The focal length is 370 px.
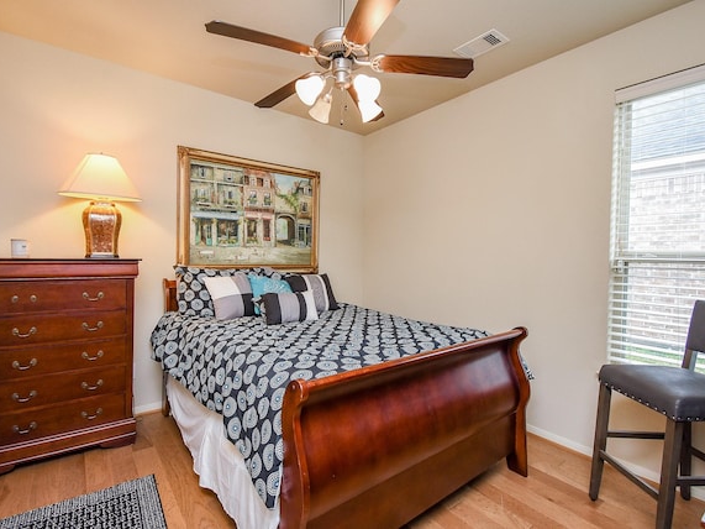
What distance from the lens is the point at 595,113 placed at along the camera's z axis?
7.50ft

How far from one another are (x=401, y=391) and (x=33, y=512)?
5.91ft

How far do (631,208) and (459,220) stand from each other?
117 centimetres

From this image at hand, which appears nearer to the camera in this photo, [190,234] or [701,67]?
[701,67]

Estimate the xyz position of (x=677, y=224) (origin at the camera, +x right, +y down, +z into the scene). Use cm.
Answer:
(174, -22, 201)

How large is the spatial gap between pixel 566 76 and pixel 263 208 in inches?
97.6

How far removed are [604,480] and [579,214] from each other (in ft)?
5.06

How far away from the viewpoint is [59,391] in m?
2.13

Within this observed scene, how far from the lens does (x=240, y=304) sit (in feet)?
8.63

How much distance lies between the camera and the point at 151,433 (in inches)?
99.5

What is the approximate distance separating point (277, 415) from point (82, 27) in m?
2.51

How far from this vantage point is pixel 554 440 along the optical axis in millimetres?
2509

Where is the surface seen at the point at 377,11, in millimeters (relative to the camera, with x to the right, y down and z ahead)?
(86, -881, 1301)

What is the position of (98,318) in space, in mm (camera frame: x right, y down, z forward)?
(-1528, 322, 2230)

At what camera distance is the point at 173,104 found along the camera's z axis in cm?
289

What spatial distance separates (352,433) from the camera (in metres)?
1.35

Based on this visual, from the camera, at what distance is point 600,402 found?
1894 mm

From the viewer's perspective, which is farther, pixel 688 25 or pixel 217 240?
pixel 217 240

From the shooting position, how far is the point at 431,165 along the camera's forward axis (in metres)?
3.33

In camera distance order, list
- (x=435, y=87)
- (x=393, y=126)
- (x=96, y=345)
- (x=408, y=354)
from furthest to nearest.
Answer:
(x=393, y=126) → (x=435, y=87) → (x=96, y=345) → (x=408, y=354)

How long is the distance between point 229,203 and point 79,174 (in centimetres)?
110

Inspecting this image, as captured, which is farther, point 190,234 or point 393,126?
point 393,126

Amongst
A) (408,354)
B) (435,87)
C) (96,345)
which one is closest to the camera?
(408,354)
